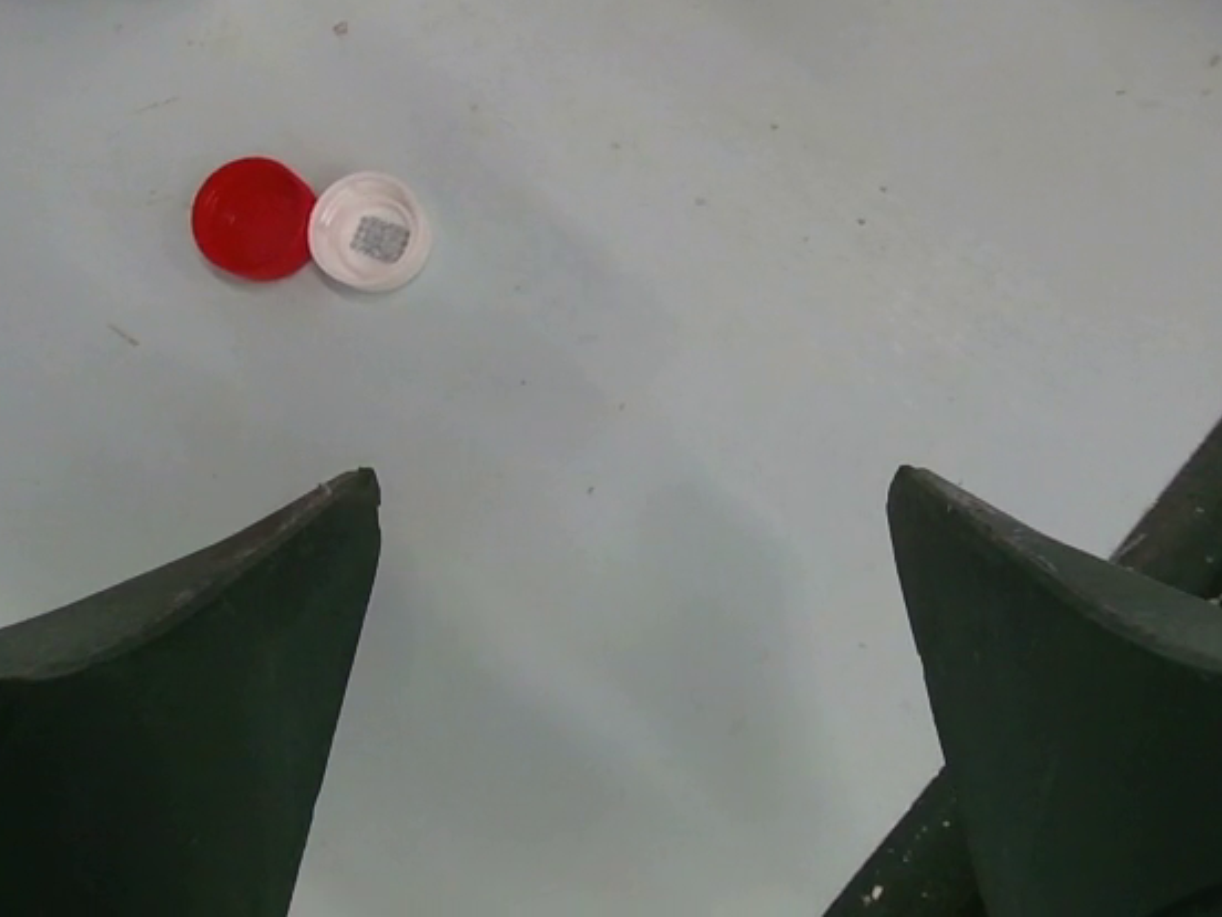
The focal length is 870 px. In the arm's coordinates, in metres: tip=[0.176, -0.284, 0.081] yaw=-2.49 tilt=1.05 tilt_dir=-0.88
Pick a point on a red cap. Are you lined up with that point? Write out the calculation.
Red cap: pixel (251, 207)
Going straight down, the gripper lands at: (659, 507)
Gap right in the picture ~ -0.108 m
Gap up in the picture ~ 0.081 m
Picture right, in the arm's axes = (cos(yaw), sin(yaw)) = (cos(-2.49), sin(-2.49)) = (-0.795, -0.606)
Picture up, in the arm's axes = (-sin(yaw), cos(yaw)) = (0.606, -0.795)
Move = gap right * picture right + gap up * picture up = -0.108 * (-0.795, -0.606) + 0.081 * (0.606, -0.795) = (0.135, 0.001) m
Goal = tip + move = (0.176, -0.284) + (0.135, 0.001) = (0.311, -0.283) m
Distance to move = sqrt(0.135**2 + 0.001**2) = 0.135 m
Lined up (within 0.02 m)? 0.135 >= 0.02, so no
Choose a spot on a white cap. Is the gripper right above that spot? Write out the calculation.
White cap: pixel (368, 231)
Going straight down, the gripper lands at: (659, 507)
Gap right in the picture ~ -0.077 m
Gap up in the picture ~ 0.075 m
Picture right, in the arm's axes = (cos(yaw), sin(yaw)) = (cos(-2.49), sin(-2.49)) = (-0.795, -0.606)
Picture up, in the arm's axes = (-sin(yaw), cos(yaw)) = (0.606, -0.795)
Move = gap right * picture right + gap up * picture up = -0.077 * (-0.795, -0.606) + 0.075 * (0.606, -0.795) = (0.107, -0.013) m
Goal = tip + move = (0.176, -0.284) + (0.107, -0.013) = (0.283, -0.297) m
Distance to move = sqrt(0.107**2 + (-0.013)**2) = 0.108 m
Lined up (within 0.02 m)? 0.108 >= 0.02, so no
